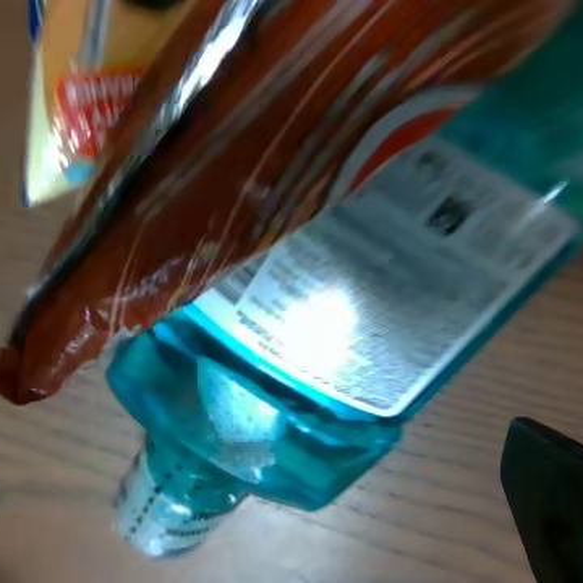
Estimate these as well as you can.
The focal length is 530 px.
Ignoring sideways offset, the packet near 306,97 is ahead of the fingertips along the gripper's axis by 1.4 cm.
The axial distance from the jaws to the Listerine bottle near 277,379 is 2.6 cm.
Lining up the fingers on the Listerine bottle means moving them 1.1 cm right and 0.5 cm up.
Lining my fingers up with the packet near 306,97 takes a sideways move of 1.2 cm right.
